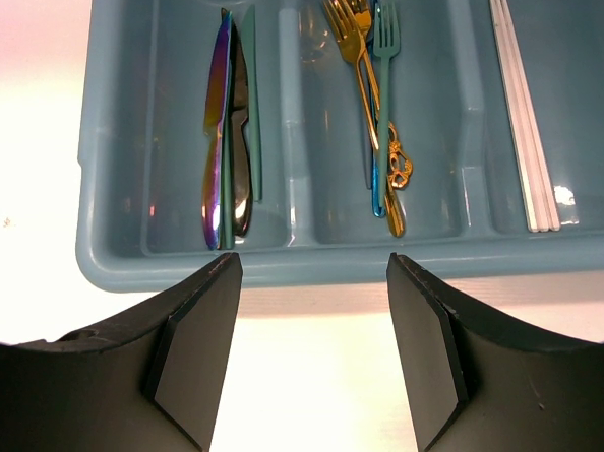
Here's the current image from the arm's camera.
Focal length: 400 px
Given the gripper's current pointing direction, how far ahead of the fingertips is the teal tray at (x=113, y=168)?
10.5 cm

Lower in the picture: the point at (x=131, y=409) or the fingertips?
the point at (x=131, y=409)

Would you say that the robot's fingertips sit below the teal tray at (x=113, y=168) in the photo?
yes

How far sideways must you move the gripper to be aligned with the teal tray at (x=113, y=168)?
left by 12.9 cm

